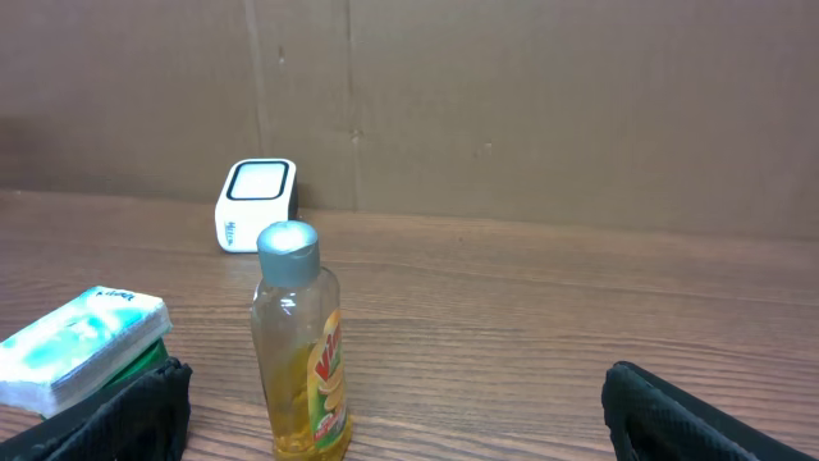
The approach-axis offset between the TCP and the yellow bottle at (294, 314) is 0.105 metres.
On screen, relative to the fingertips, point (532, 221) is higher.
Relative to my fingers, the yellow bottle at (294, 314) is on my left.
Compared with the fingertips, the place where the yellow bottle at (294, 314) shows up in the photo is higher.
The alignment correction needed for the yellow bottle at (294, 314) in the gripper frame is 0.058 metres to the left and 0.059 metres down.
